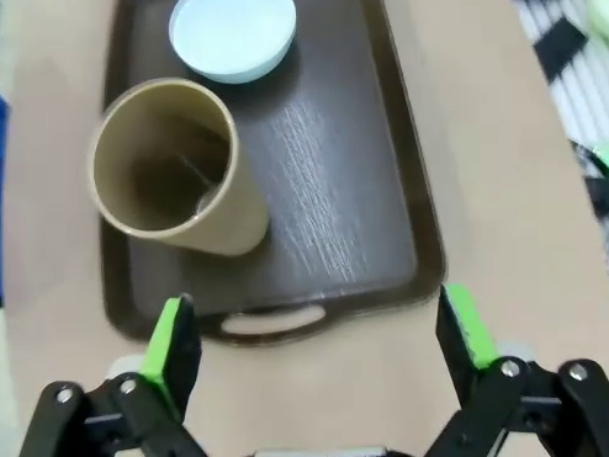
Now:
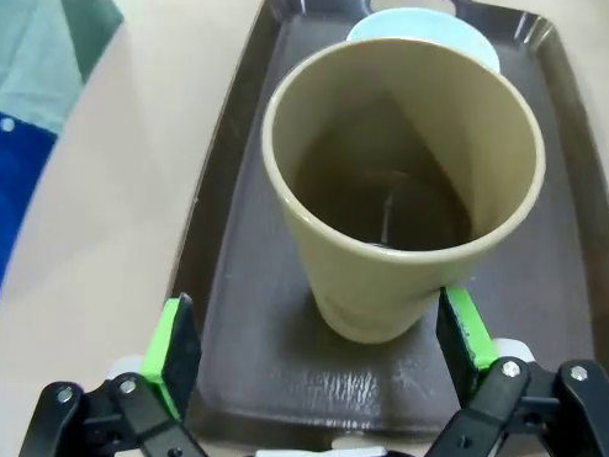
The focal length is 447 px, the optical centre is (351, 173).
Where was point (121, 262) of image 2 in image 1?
[68, 241]
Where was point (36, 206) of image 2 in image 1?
[2, 220]
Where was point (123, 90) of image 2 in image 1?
[33, 108]
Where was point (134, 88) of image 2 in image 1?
[40, 104]
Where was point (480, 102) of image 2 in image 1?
[206, 111]
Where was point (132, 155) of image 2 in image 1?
[53, 159]
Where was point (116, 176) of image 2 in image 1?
[47, 179]
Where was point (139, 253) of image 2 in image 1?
[78, 230]
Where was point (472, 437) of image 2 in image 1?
on the gripper
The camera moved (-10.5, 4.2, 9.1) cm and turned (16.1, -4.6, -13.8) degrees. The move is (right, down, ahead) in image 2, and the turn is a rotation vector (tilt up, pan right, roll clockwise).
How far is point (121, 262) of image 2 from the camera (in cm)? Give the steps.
In image 1: (68, 241)
Lens distortion: too large to triangulate
Depth ~ 26.9 cm
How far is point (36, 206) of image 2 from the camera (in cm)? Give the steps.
In image 1: (2, 220)
Lens distortion: too large to triangulate
Depth ~ 28.6 cm
